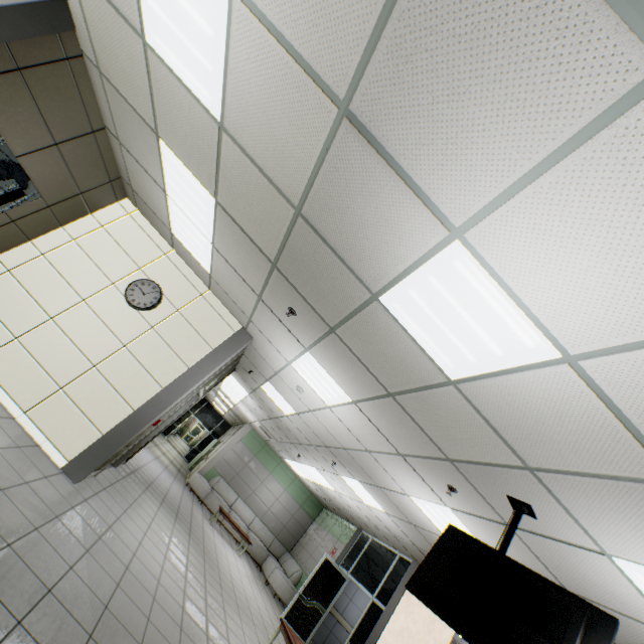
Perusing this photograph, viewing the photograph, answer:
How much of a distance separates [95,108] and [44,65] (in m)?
0.75

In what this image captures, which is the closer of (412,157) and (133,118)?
(412,157)

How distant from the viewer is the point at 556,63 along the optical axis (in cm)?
121

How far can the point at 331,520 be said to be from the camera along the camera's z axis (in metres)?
13.0

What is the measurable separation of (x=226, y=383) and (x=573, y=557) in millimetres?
10338

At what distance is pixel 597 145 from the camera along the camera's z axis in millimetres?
1270

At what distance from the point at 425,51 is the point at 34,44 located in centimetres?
429

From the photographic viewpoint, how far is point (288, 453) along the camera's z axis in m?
11.8

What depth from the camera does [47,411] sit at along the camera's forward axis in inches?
183

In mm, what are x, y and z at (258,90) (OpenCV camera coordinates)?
(-451, -1638, 2273)

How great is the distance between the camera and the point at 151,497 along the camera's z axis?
723cm

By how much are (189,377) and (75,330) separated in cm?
187

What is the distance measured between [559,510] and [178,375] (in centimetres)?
523

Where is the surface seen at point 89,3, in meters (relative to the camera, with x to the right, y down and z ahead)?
(-2.19, -3.00, 3.03)

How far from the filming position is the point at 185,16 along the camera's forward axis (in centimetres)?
231

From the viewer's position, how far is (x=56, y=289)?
17.0 ft

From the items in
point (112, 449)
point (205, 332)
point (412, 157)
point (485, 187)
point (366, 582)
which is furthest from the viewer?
point (366, 582)

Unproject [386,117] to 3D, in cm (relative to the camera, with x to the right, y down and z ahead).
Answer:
(36, -113, 177)

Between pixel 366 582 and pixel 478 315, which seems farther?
pixel 366 582

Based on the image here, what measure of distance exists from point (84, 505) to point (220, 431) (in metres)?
17.9

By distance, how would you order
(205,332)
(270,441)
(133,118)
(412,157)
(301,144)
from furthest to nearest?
(270,441), (205,332), (133,118), (301,144), (412,157)

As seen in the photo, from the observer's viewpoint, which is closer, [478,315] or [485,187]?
[485,187]

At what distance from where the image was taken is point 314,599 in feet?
30.3
